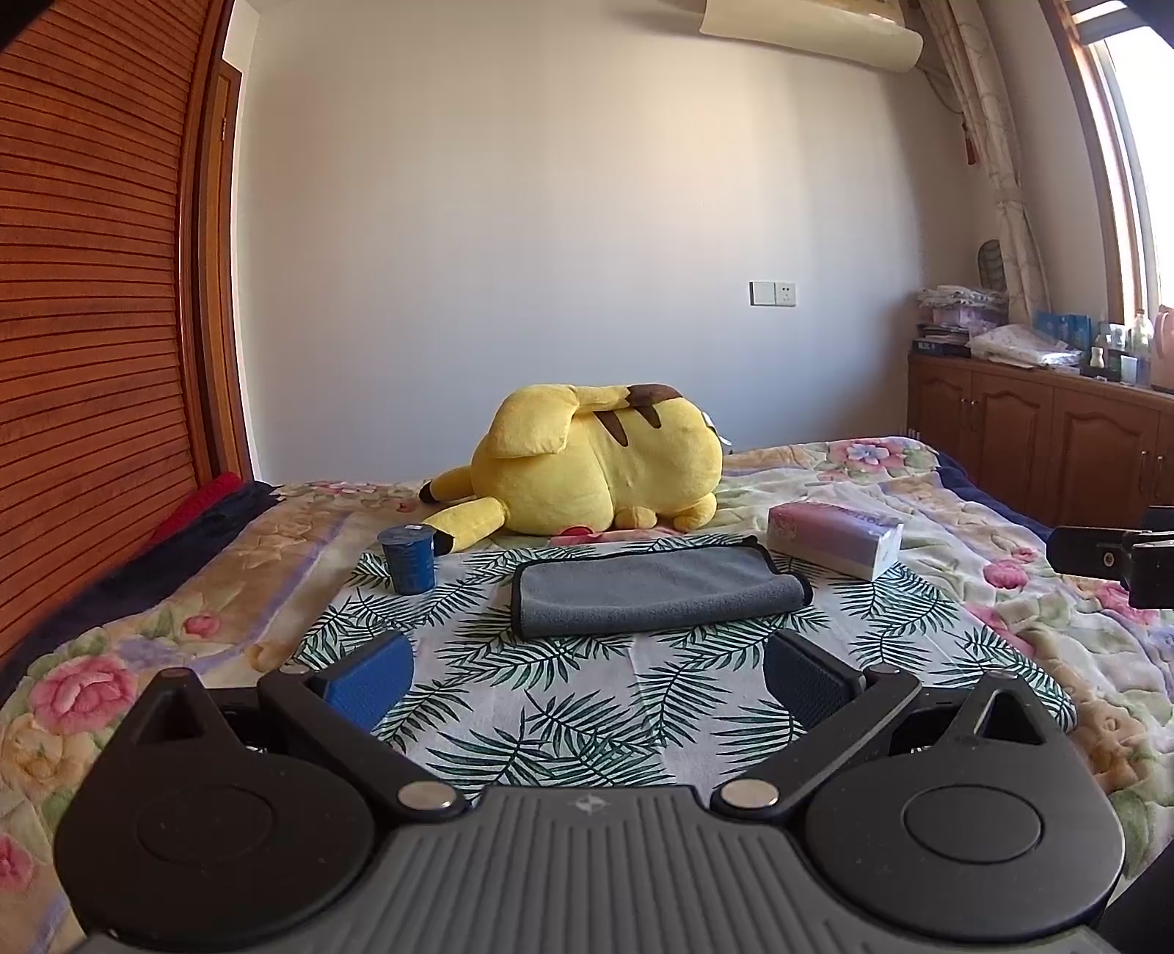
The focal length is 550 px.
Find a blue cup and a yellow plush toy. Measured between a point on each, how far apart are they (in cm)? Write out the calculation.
Blue cup: pixel (405, 544), depth ≈ 56.7 cm
Yellow plush toy: pixel (564, 455), depth ≈ 77.7 cm
Difference in the image plane ≈ 19.9 cm
Depth difference = 77.7 − 56.7 = 21.0 cm
Straight-line distance = √(difference in the image plane² + depth difference²) = √(19.9² + 21.0²) = 28.9 cm
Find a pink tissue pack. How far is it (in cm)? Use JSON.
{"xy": [858, 544], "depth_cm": 56.4}
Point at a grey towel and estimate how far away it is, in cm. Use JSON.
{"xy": [727, 581], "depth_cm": 55.9}
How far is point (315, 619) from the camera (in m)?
0.54
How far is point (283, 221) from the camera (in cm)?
151.5
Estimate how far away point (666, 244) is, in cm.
165.3
